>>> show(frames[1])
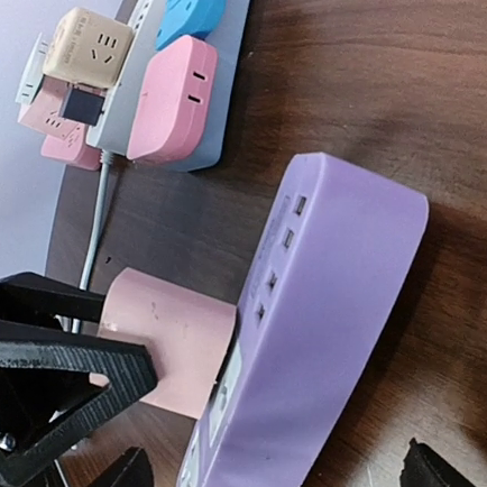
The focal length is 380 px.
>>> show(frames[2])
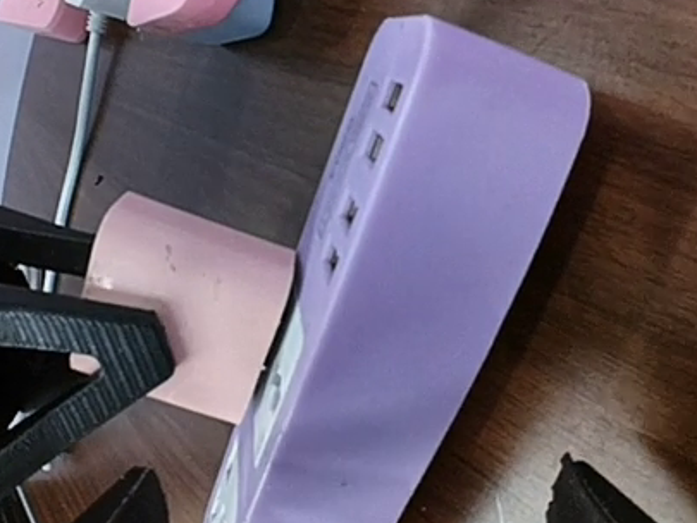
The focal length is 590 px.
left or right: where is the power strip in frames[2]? right
